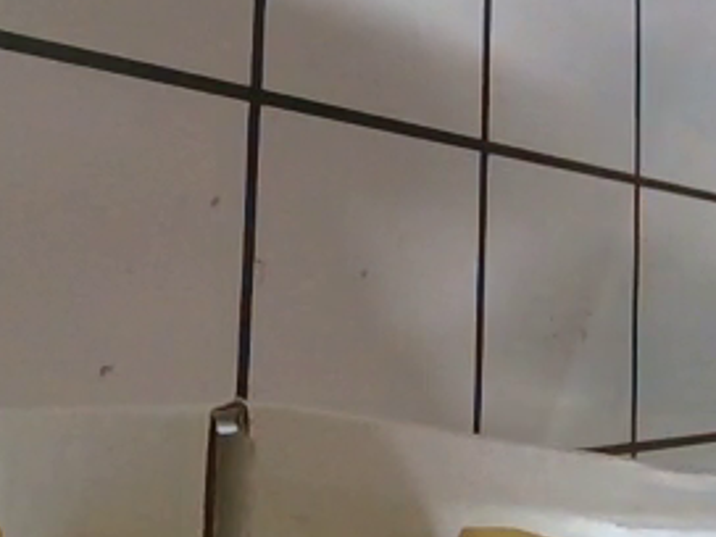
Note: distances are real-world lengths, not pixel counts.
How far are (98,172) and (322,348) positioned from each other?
0.09m

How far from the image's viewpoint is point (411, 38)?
1.016 feet

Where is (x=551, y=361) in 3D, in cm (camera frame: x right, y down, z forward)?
(6.4, 3.1, 36.7)

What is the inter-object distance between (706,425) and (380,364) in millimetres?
211

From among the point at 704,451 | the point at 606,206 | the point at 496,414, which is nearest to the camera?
the point at 496,414

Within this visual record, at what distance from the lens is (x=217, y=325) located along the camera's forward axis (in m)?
0.25

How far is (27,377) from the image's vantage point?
21.4 cm

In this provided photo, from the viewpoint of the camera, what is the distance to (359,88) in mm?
292

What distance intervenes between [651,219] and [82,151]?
262 millimetres

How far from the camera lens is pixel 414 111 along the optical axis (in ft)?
1.02

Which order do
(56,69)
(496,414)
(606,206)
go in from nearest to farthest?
(56,69) < (496,414) < (606,206)

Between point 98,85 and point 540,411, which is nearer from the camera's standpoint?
point 98,85

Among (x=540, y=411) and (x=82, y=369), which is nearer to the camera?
(x=82, y=369)

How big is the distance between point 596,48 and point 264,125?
0.17 m

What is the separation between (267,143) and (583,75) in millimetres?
161

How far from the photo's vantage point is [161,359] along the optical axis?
0.790 feet

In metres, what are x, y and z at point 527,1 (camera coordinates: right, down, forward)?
(0.056, -0.090, 0.356)

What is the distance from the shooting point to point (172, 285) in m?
0.24

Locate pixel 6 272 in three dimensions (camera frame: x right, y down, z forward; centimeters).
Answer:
(-7.3, 0.1, 21.0)

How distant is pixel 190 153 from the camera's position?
247 millimetres

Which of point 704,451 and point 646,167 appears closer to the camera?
point 646,167

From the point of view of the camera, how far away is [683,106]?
1.453 feet

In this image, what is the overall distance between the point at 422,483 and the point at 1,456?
1.46 inches
